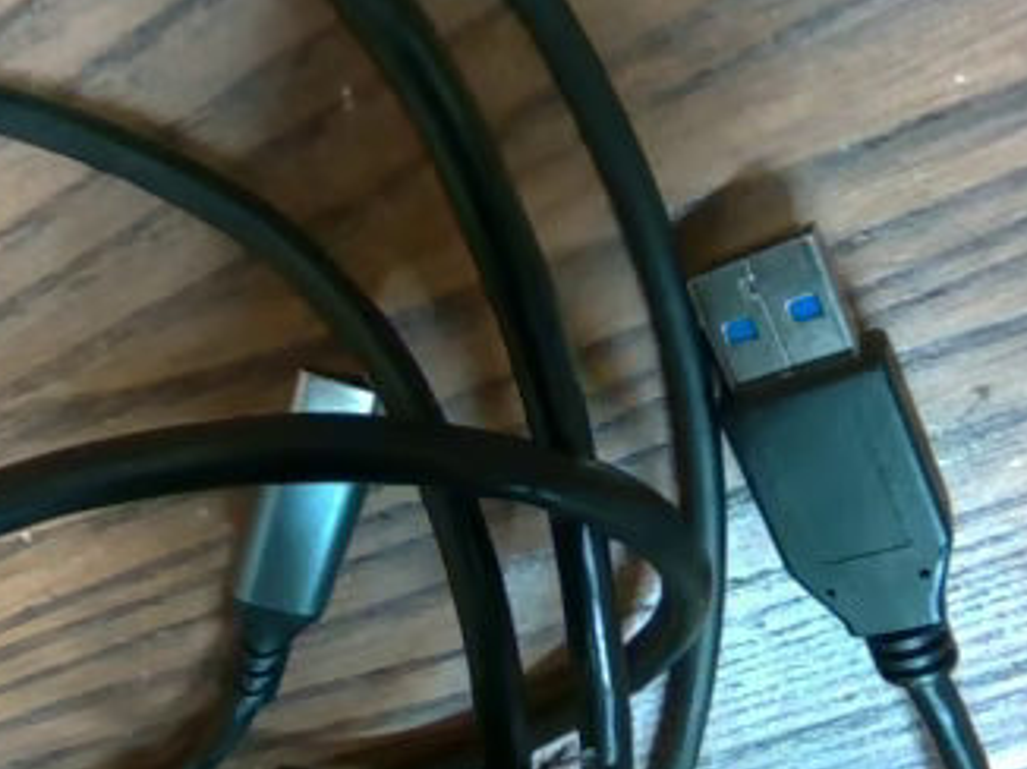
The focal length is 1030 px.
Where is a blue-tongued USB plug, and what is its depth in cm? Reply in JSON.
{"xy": [814, 398], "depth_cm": 9.6}
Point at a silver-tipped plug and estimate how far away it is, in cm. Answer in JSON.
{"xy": [294, 543], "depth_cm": 10.7}
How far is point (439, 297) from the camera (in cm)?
10.2
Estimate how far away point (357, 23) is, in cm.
9.0
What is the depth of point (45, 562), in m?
0.120
